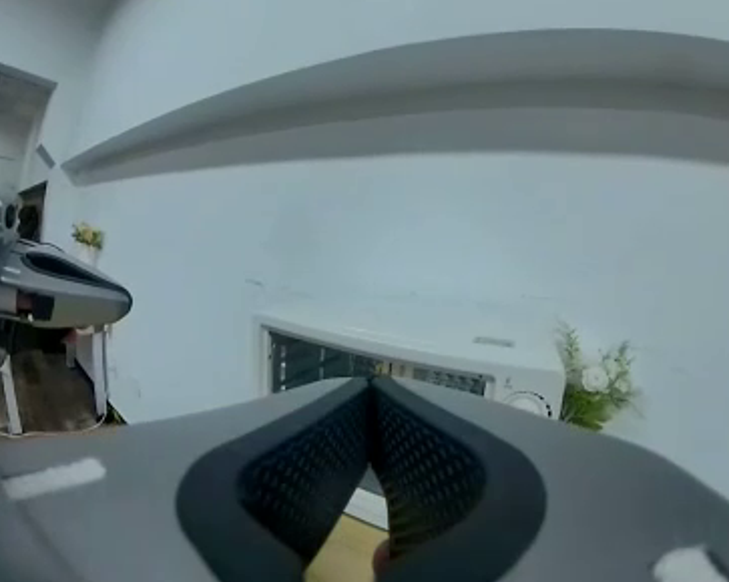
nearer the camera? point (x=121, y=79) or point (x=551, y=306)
In the comparison between point (x=121, y=79) and point (x=551, y=306), the closer to the camera is point (x=551, y=306).

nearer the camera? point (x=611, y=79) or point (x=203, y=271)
In the comparison between point (x=611, y=79) and point (x=203, y=271), the closer to the camera is point (x=611, y=79).

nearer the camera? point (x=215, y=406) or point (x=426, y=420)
In the comparison between point (x=215, y=406) and point (x=426, y=420), the closer to the camera is point (x=426, y=420).

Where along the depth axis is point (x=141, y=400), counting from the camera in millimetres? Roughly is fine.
The depth of point (x=141, y=400) is 1270 millimeters.

